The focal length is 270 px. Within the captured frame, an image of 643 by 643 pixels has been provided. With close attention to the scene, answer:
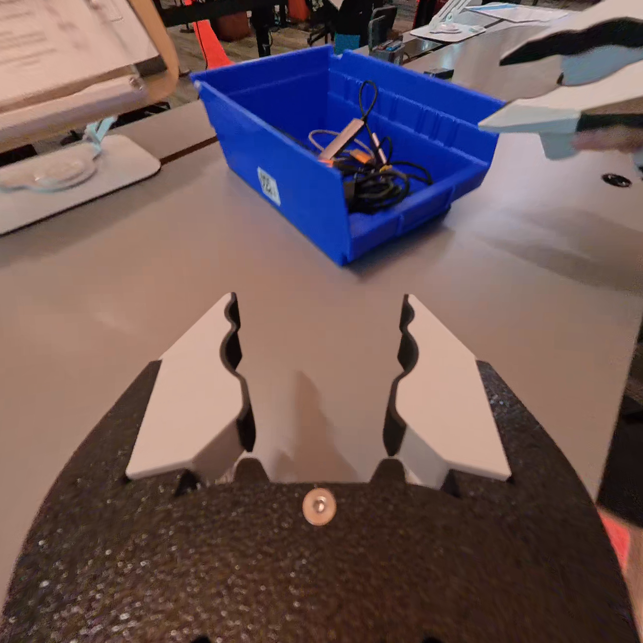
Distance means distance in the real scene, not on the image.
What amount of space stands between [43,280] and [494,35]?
130.9cm

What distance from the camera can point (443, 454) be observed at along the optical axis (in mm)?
62

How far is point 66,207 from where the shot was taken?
33.8 cm

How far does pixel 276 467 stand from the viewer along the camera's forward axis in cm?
18.1

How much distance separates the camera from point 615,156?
40.7cm

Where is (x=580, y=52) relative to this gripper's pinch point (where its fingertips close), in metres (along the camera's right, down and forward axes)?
(0.188, -0.181, 0.043)

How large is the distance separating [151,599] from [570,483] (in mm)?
80

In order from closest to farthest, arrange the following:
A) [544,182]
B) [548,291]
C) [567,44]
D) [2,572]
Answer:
[2,572] < [567,44] < [548,291] < [544,182]

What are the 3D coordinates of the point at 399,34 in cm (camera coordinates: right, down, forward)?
(18.9, -69.6, 65.4)

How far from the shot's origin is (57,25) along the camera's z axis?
0.258 metres

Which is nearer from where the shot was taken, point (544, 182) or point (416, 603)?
point (416, 603)

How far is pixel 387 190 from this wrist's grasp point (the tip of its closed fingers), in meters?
0.149

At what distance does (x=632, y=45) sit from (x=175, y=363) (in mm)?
335

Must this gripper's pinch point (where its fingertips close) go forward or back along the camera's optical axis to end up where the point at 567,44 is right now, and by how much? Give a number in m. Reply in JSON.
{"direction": "forward", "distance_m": 0.041}

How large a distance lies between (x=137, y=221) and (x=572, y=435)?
47.2 cm

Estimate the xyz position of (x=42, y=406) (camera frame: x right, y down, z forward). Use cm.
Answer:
(-21.2, 6.4, 20.5)

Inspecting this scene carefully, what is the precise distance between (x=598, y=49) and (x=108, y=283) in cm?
45.0

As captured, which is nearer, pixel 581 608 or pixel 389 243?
pixel 581 608

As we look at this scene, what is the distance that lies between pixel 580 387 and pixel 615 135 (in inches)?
7.24

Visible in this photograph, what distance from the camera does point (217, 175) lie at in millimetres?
388

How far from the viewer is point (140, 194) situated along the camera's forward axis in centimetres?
36.1

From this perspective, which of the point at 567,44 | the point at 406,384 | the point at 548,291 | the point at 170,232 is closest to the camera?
the point at 406,384

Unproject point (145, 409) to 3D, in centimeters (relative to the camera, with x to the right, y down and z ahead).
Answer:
(-4.7, 2.4, 7.2)

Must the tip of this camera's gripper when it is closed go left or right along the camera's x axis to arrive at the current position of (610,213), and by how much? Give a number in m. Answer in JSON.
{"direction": "right", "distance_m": 0.352}

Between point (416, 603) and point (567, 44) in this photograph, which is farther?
point (567, 44)

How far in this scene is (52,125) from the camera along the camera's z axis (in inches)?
10.41

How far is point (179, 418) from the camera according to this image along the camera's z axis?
7.0cm
